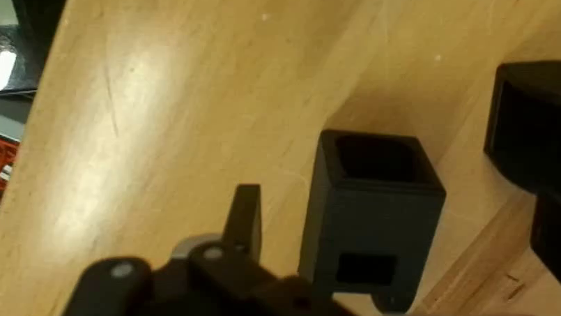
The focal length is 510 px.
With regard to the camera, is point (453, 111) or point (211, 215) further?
point (211, 215)

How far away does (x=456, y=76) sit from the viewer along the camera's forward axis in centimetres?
21.2

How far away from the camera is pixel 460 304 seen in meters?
0.283

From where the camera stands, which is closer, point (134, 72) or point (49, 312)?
point (134, 72)

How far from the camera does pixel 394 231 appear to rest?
200 mm

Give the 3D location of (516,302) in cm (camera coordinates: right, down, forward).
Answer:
(13.1, 8.0, 28.3)

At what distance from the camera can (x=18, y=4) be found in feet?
0.993

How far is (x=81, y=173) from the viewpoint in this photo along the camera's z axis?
0.768 ft

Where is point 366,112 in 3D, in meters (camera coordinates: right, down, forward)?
(0.038, -0.020, 0.221)

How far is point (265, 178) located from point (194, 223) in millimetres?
43

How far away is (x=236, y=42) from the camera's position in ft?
0.668

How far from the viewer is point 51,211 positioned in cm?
24.5

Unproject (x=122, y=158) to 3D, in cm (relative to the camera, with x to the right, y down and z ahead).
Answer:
(-7.0, 0.0, 23.1)

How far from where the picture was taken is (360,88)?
0.215m

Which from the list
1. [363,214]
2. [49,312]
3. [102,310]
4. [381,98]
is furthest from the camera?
[49,312]

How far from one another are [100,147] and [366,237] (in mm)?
121

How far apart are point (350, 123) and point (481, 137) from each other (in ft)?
0.201

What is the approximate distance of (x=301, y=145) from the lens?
0.229 meters

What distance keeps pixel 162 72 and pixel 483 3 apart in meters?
0.132

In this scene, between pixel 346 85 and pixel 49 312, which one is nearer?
pixel 346 85

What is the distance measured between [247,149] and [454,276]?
5.27 inches

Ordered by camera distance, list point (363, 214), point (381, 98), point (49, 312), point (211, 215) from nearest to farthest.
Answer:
1. point (363, 214)
2. point (381, 98)
3. point (211, 215)
4. point (49, 312)

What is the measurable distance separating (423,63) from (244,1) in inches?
3.04
